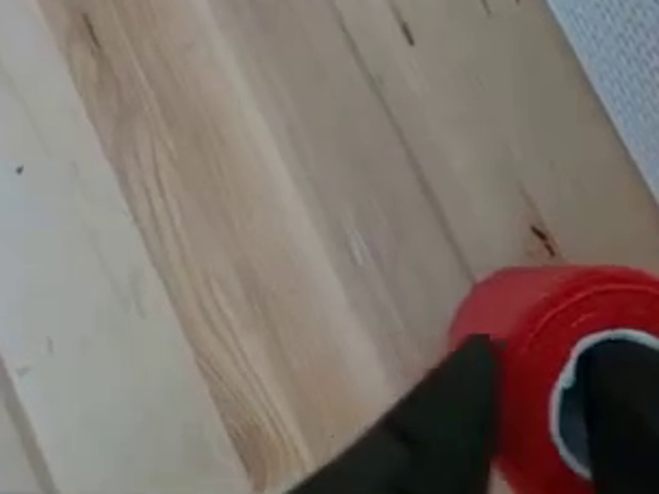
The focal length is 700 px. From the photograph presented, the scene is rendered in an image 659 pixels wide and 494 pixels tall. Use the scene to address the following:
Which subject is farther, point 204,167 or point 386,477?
point 204,167

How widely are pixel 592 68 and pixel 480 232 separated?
0.197 ft

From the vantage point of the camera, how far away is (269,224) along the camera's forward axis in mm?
206

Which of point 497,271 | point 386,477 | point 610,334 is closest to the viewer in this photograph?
point 386,477

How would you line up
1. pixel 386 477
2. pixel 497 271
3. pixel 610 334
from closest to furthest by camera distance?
pixel 386 477 < pixel 610 334 < pixel 497 271

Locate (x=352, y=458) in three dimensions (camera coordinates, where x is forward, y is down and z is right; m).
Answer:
(0.067, 0.020, 0.002)

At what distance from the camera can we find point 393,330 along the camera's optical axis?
0.649ft

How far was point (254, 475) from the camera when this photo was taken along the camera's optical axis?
19.4 centimetres

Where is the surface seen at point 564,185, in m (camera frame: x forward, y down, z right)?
(0.201, -0.018, 0.070)

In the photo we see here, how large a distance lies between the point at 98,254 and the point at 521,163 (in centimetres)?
12.1

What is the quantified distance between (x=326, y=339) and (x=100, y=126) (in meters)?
0.087

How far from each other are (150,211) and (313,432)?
0.249ft

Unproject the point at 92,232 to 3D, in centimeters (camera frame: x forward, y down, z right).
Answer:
(20.9, -0.4, -6.3)

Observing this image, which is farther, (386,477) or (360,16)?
(360,16)

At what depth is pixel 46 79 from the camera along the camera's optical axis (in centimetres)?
21.8

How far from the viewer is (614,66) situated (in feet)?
0.605

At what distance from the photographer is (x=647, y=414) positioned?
0.074 meters

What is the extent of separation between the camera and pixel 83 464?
19.8 centimetres

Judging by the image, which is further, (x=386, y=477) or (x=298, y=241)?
(x=298, y=241)

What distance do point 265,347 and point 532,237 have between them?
81mm

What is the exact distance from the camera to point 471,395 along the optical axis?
0.081m

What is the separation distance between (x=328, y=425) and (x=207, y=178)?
77 mm

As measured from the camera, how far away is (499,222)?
20.1 cm
